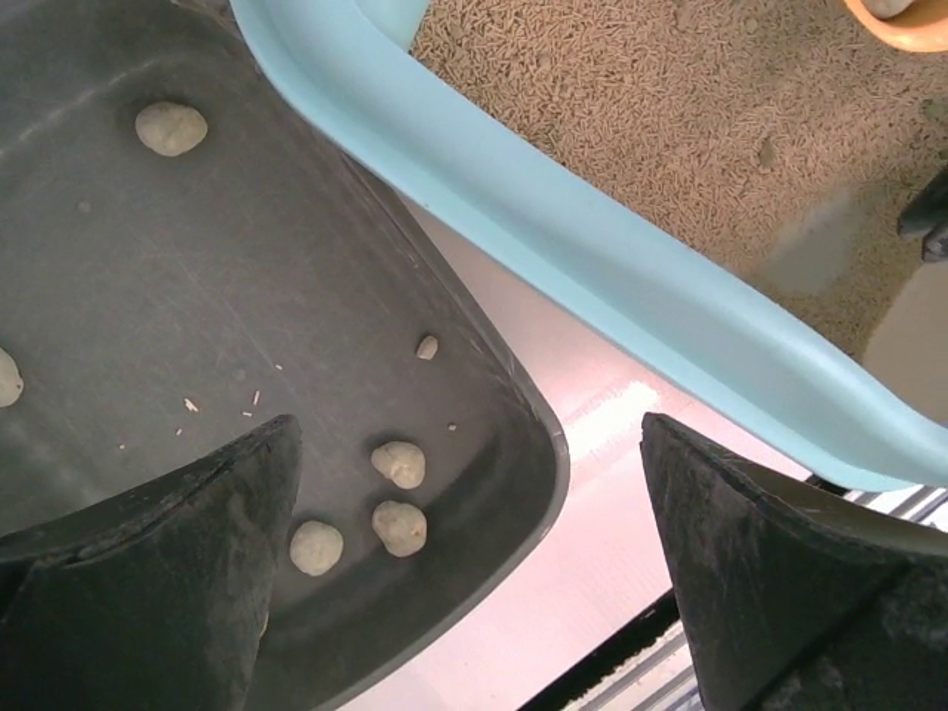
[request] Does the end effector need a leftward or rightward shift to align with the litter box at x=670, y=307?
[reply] For the litter box at x=670, y=307, it's right.
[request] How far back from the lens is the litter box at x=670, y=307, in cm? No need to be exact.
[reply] Roughly 23 cm.
